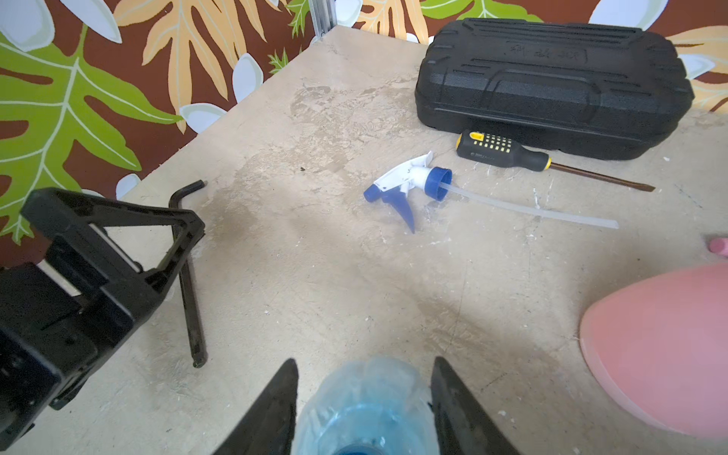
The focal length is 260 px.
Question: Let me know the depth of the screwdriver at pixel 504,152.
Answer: 0.27 meters

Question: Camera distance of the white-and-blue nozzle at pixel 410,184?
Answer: 0.27 meters

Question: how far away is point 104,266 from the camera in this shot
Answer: 0.11 meters

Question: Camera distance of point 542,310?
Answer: 0.21 meters

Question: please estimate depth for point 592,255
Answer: 0.23 meters

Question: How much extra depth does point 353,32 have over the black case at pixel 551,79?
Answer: 0.23 meters

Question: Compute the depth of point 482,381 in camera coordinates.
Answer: 0.19 meters

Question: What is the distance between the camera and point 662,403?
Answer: 0.15 meters

